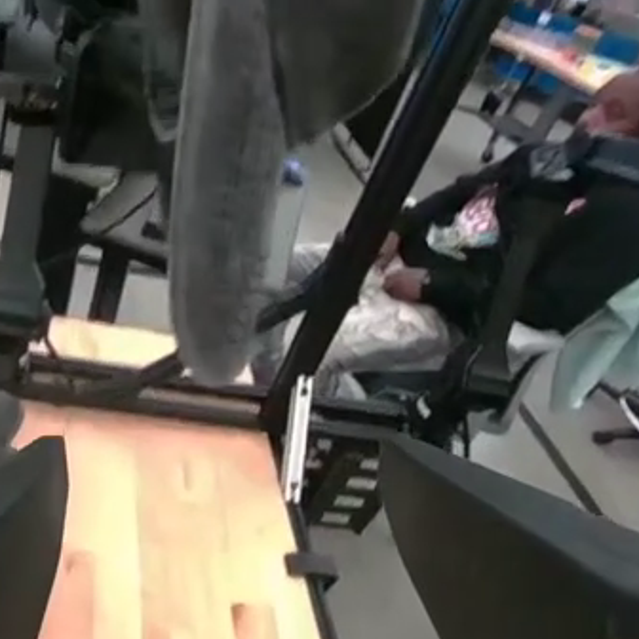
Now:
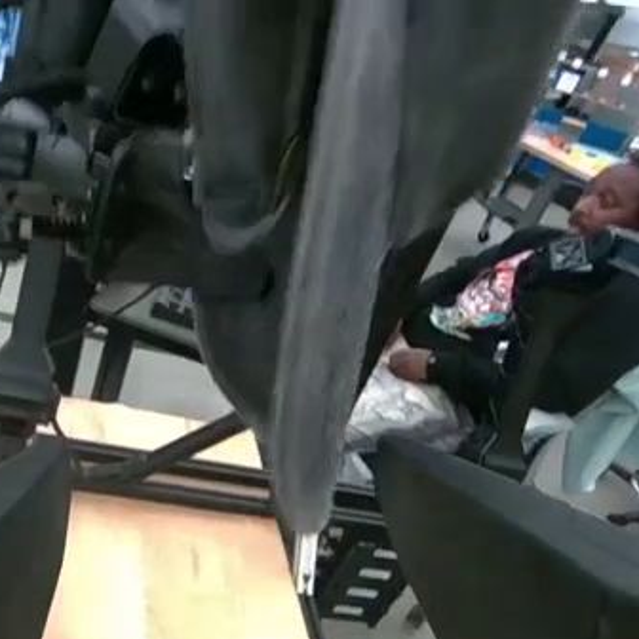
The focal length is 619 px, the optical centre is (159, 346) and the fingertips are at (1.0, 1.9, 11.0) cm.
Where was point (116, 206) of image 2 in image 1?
[84, 95]
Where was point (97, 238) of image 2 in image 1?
[68, 125]
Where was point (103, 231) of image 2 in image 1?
[73, 119]
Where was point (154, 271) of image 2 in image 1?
[122, 153]
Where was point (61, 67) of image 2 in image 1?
out of view
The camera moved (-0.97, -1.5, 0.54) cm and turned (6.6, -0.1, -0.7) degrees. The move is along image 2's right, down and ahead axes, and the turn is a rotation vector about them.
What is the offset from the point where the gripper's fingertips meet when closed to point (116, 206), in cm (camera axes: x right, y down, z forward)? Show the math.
Match in image 1: (84, 95)
Lens distortion: small
With the camera's turn undone = (84, 95) rotated by (-6.6, 0.1, 0.7) degrees = (90, 174)
Shift in y = 174 - 206 = -32 px
Pixels from centre = 174 - 346 = -172 px
Depth = (focal length · move down - pixels from centre · move ahead) / shift = (619 · (-1.5) - (-172) · 0.54) / (-32) = (-928.5 - (-92.88)) / (-32) = -835.62 / (-32) = 26.1 cm
Right of the camera = (x - centre x) · depth / focal length = (116 - 159) · 26.1 / 619 = -1.8 cm
Down from the camera = (y - centre y) · depth / focal length = (206 - 346) · 26.1 / 619 = -5.9 cm
Offset = (right, down, depth) - fingertips = (-1.8, -5.9, 26.1) - (1.0, 1.9, 11.0) = (-2.8, -7.8, 15.1) cm
If I closed now, would that point be between the fingertips? no
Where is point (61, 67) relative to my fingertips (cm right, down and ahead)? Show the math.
Match in image 1: out of view, so can't triangulate
Estimated depth ≈ 31.0 cm
Right of the camera = (x - centre x) · depth / focal length = (61 - 159) · 31.0 / 619 = -4.9 cm
Down from the camera = (y - centre y) · depth / focal length = (67 - 346) · 31.0 / 619 = -14.0 cm
Offset = (right, down, depth) - fingertips = (-4.9, -14.0, 31.0) - (1.0, 1.9, 11.0) = (-5.9, -15.9, 20.0) cm
If I closed now, would that point be between the fingertips? no
